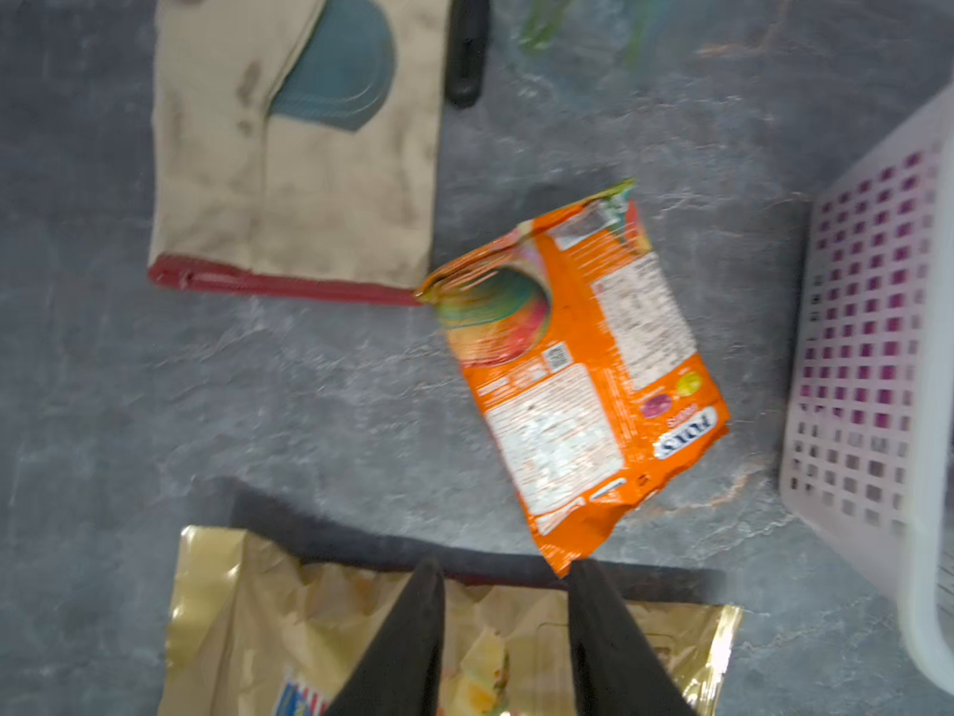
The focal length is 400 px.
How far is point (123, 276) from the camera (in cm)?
20.0
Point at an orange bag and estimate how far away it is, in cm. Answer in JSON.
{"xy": [601, 404], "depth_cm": 21.4}
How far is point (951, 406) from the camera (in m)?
0.15
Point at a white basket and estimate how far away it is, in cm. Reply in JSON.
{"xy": [867, 453], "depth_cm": 18.8}
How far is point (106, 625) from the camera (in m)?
0.20
